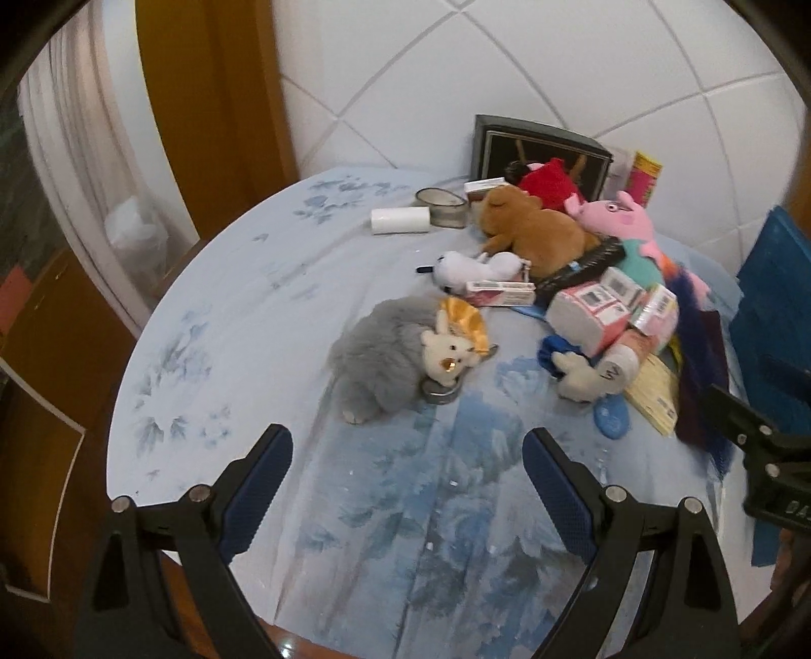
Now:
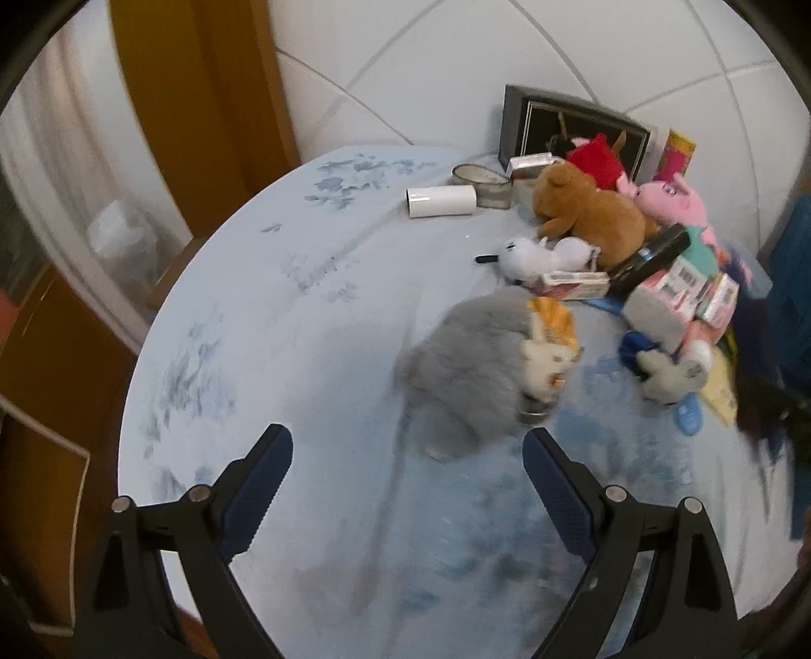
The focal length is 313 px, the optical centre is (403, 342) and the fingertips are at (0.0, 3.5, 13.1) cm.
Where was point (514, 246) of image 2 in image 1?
[443, 257]
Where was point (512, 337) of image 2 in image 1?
[414, 327]
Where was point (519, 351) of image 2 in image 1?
[419, 339]
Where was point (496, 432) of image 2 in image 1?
[396, 404]
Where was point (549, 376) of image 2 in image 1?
[443, 361]
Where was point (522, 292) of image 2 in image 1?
[440, 295]
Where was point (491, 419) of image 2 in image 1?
[387, 389]
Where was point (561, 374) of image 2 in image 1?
[455, 360]
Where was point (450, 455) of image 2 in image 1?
[360, 420]
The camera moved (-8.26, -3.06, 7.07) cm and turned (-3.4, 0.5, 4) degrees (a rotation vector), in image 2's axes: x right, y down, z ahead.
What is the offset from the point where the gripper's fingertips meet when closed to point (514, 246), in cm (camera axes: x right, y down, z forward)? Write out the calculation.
In image 1: (443, 257)
Lens distortion: too large to triangulate
Depth ≈ 32.0 cm
Right of the camera ≈ 12.3 cm
Down from the camera ≈ -10.7 cm
From the fingertips = (right, down, depth) − fingertips = (12.3, -10.7, 32.0) − (0.0, 3.5, 13.1) = (12.3, -14.2, 18.9) cm
Would the fingertips close on that exact spot? no
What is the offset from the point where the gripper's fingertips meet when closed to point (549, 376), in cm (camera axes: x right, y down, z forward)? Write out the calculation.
In image 1: (443, 361)
Lens distortion: too large to triangulate
Depth ≈ 23.6 cm
Right of the camera ≈ 12.0 cm
Down from the camera ≈ 2.8 cm
From the fingertips = (right, down, depth) − fingertips = (12.0, 2.8, 23.6) − (0.0, 3.5, 13.1) = (12.0, -0.7, 10.5) cm
Would the fingertips close on that exact spot? no
